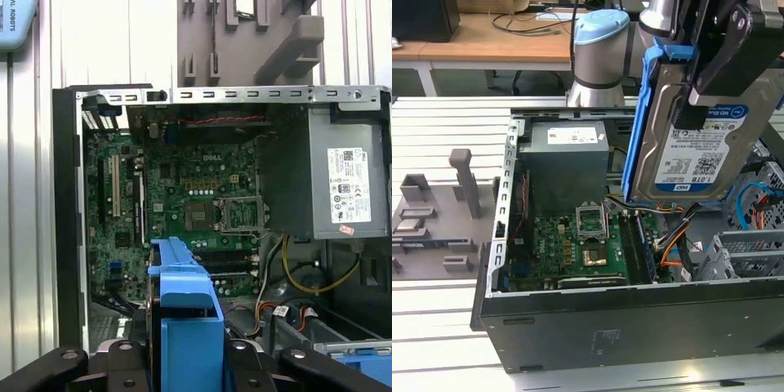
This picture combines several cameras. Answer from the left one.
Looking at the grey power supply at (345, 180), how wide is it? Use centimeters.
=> It measures about 14.9 centimeters.
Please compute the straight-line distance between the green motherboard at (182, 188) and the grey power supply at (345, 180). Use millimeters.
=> Around 208 millimeters, point to point.
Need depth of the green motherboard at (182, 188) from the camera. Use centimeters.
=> I'd estimate 46.9 centimeters.
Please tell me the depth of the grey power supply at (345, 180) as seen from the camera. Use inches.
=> Around 13.1 inches.
